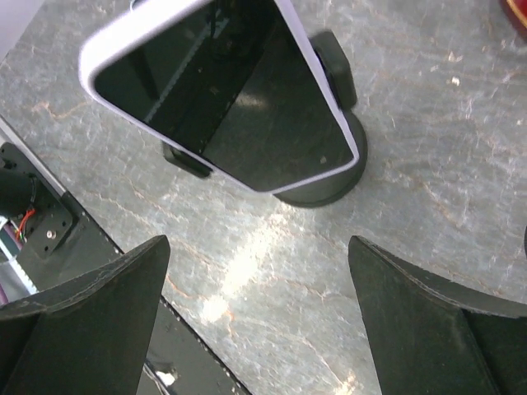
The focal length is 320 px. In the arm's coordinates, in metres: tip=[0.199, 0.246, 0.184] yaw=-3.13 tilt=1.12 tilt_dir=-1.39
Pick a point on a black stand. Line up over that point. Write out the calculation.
Black stand: pixel (319, 193)
Spot straight below the gripper: (319, 257)
Offset right in the image ≈ 0.006 m
Offset up in the image ≈ 0.058 m
Image right, in the arm's axes = (cos(yaw), sin(yaw)) = (cos(-3.13), sin(-3.13)) = (-1.000, -0.012)
Image up, in the arm's axes = (-sin(yaw), cos(yaw)) = (0.012, -1.000)
Move = offset right * image right + offset up * image up = 0.006 * (-1.000, -0.012) + 0.058 * (0.012, -1.000) = (-0.005, -0.058) m
Target = tip + move = (0.199, 0.246) + (-0.005, -0.058) = (0.194, 0.188) m
Distance to move = sqrt((-0.005)^2 + (-0.058)^2) = 0.058 m
Lined up to begin with (within 0.02 m)? 0.058 >= 0.02, so no
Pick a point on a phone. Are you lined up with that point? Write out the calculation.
Phone: pixel (220, 77)
Spot straight below the gripper: (319, 257)
Offset right in the image ≈ 0.003 m
Offset up in the image ≈ 0.056 m
Image right, in the arm's axes = (cos(yaw), sin(yaw)) = (cos(-3.13), sin(-3.13)) = (-1.000, -0.012)
Image up, in the arm's axes = (-sin(yaw), cos(yaw)) = (0.012, -1.000)
Move = offset right * image right + offset up * image up = 0.003 * (-1.000, -0.012) + 0.056 * (0.012, -1.000) = (-0.002, -0.056) m
Target = tip + move = (0.199, 0.246) + (-0.002, -0.056) = (0.197, 0.190) m
Distance to move = sqrt((-0.002)^2 + (-0.056)^2) = 0.056 m
Lined up (within 0.02 m)? 0.056 >= 0.02, so no
